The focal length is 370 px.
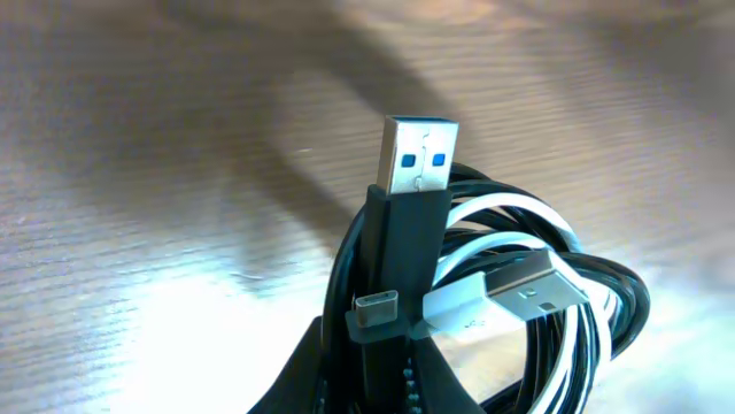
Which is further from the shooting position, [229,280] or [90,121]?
[229,280]

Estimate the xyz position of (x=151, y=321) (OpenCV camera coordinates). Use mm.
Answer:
(-88, 46, 149)

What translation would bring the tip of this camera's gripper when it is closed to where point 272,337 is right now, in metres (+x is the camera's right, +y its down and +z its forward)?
(-0.044, 0.026, 0.075)

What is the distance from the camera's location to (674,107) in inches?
10.88

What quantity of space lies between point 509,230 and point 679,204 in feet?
0.86

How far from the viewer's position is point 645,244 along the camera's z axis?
0.911ft

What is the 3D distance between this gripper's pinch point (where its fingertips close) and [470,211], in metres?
0.04

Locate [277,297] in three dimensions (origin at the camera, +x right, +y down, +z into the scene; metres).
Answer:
(-0.042, 0.041, 0.169)

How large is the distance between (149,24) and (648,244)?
13.32 inches

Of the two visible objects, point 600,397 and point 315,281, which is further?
point 600,397

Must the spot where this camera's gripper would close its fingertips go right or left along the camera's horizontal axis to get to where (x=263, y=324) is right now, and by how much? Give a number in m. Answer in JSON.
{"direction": "left", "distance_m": 0.047}

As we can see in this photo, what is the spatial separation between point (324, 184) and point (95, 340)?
109 millimetres

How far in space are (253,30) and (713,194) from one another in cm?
37.5

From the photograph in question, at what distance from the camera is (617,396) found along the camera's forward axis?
28.2 centimetres

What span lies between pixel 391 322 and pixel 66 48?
147mm

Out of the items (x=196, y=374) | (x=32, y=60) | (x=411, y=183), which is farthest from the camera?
(x=196, y=374)

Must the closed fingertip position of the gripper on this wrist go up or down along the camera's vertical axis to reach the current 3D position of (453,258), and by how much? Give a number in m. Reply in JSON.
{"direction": "up", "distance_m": 0.020}

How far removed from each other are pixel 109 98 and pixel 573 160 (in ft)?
0.82

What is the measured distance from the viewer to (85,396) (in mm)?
143

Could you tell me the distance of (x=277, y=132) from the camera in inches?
6.39

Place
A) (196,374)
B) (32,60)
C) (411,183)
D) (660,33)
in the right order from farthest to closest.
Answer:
1. (660,33)
2. (196,374)
3. (32,60)
4. (411,183)

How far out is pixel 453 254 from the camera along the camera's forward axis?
0.337 feet

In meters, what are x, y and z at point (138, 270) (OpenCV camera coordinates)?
(-0.091, 0.025, 0.146)

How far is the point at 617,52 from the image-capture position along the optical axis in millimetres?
246

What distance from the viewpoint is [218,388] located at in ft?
0.53

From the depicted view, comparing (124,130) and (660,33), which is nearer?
(124,130)

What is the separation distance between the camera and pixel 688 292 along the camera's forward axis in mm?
307
